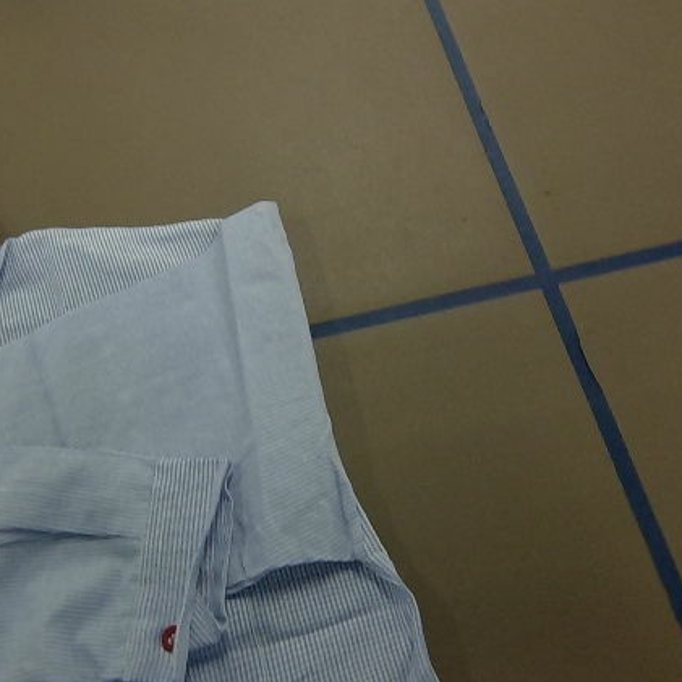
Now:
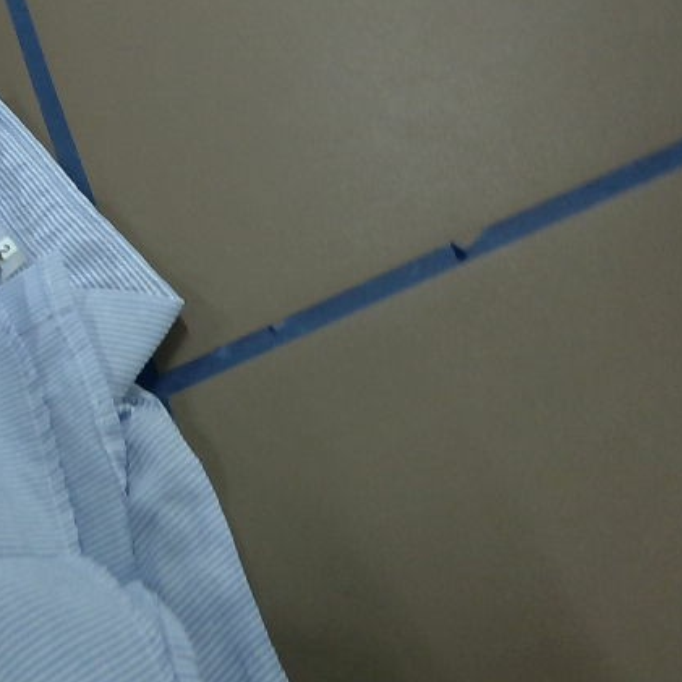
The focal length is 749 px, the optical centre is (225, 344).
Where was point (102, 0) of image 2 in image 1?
out of view
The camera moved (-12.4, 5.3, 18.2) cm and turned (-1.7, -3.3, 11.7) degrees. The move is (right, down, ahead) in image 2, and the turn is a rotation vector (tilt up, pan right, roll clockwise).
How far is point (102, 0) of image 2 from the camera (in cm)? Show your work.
Same point in image 1: out of view, so can't triangulate
Depth by eye ≈ 36.9 cm
